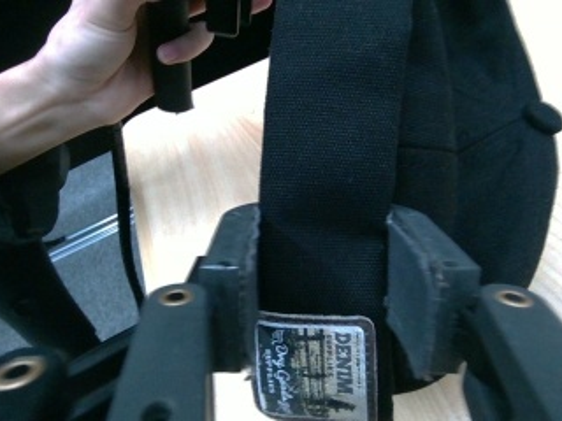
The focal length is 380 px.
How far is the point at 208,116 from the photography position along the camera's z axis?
37.6cm

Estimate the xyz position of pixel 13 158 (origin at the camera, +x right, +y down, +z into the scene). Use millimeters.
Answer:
(-162, -31, 231)

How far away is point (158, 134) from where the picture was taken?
1.239ft

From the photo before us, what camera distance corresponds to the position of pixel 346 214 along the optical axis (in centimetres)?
9.7

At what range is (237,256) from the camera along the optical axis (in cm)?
7.6

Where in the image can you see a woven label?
[315,356]

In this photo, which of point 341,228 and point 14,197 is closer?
point 341,228

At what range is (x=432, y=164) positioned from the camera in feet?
0.375

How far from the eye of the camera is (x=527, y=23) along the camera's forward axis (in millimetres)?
341

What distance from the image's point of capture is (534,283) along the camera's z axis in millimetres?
182

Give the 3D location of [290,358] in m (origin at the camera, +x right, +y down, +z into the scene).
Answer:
(0.002, 0.034, 0.088)

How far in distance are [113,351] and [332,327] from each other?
46 millimetres

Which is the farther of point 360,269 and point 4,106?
point 4,106

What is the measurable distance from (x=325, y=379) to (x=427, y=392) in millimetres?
100

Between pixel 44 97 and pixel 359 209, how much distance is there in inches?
7.75

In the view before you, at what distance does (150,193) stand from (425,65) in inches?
9.73

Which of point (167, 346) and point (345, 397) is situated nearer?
point (167, 346)

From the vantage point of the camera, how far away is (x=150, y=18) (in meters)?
0.209
